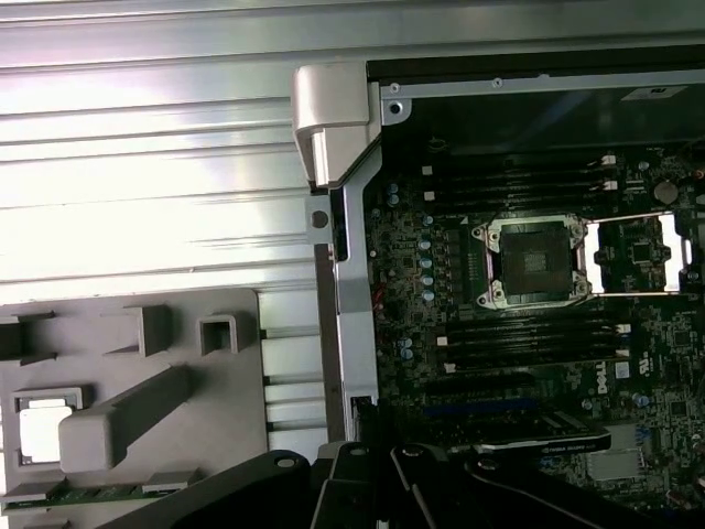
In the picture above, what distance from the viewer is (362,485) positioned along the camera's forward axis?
96 millimetres

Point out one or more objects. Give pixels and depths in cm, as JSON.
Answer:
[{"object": "grey fixture", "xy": [120, 321], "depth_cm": 36.4}, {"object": "cpu", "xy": [43, 429], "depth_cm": 34.6}, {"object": "fixture post", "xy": [120, 414], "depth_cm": 24.1}]

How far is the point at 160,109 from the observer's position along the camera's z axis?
0.372m

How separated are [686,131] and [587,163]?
0.232 ft

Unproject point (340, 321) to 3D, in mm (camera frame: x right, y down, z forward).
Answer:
(-4, 23, 204)

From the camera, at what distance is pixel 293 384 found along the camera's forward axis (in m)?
0.371

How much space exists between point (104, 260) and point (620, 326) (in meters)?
0.430

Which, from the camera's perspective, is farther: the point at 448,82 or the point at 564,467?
the point at 564,467

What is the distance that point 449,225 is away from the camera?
0.358 meters

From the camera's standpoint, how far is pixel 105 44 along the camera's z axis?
1.220 feet

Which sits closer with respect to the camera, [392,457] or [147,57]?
[392,457]

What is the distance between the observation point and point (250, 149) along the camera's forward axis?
0.373 m

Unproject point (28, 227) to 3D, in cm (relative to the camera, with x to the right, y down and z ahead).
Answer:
(-27.6, -3.9, 36.9)

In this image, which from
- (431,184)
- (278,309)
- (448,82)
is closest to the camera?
(448,82)

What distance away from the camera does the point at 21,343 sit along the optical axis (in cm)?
36.1

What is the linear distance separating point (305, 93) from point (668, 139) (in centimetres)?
31.8

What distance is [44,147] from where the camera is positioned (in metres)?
0.370

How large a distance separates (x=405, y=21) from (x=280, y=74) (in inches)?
4.64
